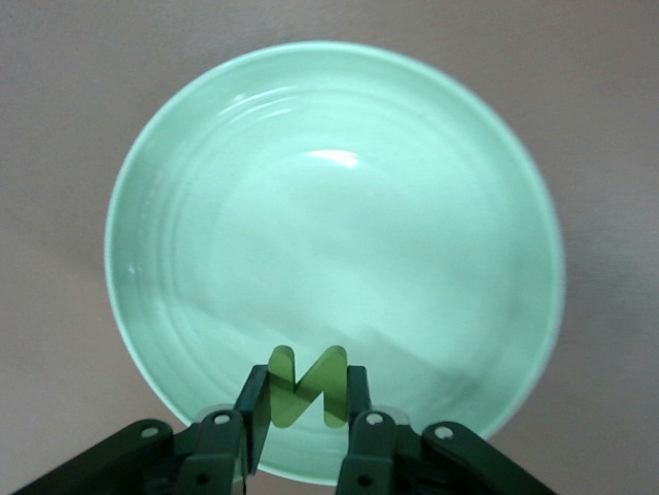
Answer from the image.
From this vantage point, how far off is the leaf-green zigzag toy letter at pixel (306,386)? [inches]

5.9 inches

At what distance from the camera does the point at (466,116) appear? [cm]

15.1 centimeters

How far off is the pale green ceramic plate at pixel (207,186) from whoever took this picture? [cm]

18.8 centimeters

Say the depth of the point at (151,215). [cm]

18.8 centimeters

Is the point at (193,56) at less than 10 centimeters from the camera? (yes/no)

No

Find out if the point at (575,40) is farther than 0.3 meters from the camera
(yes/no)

No

